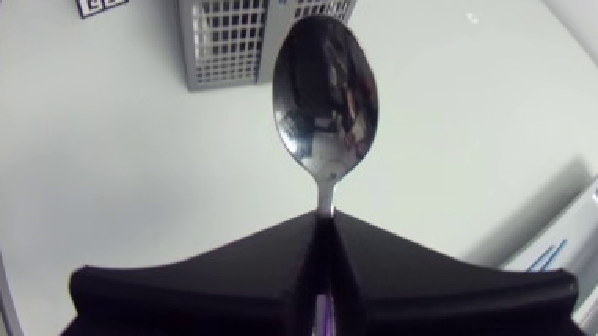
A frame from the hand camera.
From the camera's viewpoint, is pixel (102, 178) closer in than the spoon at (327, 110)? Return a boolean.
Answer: False
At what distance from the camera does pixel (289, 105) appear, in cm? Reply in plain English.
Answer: 10.1 cm, roughly.
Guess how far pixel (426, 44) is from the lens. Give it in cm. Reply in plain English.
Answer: About 39.1 cm from the camera.
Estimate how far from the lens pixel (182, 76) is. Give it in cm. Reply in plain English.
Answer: It's 31.5 cm away.
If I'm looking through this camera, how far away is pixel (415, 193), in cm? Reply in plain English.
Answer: Estimated at 30.5 cm.
